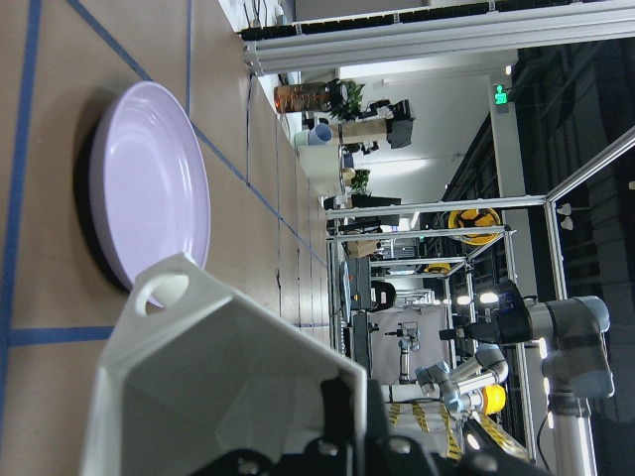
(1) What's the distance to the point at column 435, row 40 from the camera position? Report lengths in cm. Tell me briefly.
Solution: The point at column 435, row 40 lies at roughly 73.1 cm from the camera.
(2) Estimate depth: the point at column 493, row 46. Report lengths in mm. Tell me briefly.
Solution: From the lens, the point at column 493, row 46 is about 724 mm away.
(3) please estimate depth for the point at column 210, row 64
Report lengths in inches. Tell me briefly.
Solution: Measured from the camera, the point at column 210, row 64 is 24.3 in away.
